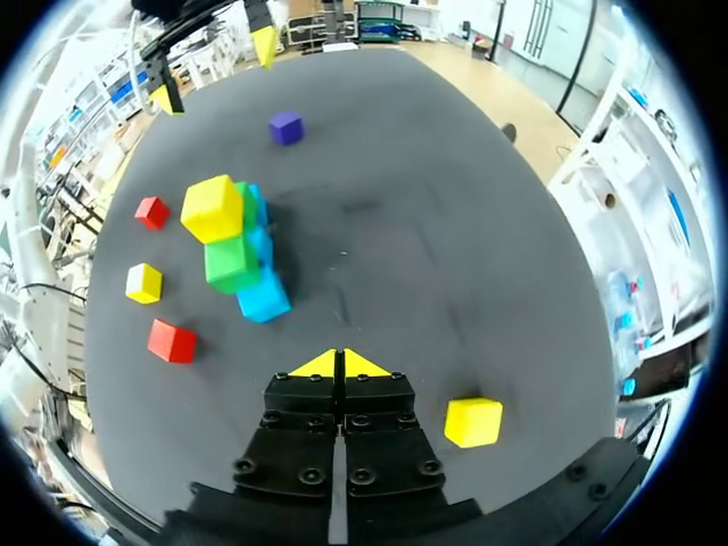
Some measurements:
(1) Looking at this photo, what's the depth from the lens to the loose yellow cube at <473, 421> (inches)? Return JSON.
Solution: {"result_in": 4.6}
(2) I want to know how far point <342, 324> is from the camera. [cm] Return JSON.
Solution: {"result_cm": 17.8}
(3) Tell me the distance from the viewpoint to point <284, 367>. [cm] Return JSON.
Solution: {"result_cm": 16.6}
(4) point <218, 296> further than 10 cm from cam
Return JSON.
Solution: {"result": true}
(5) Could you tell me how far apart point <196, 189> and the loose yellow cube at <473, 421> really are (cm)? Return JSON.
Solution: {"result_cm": 23.3}
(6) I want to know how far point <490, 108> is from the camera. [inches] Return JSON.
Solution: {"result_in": 63.4}
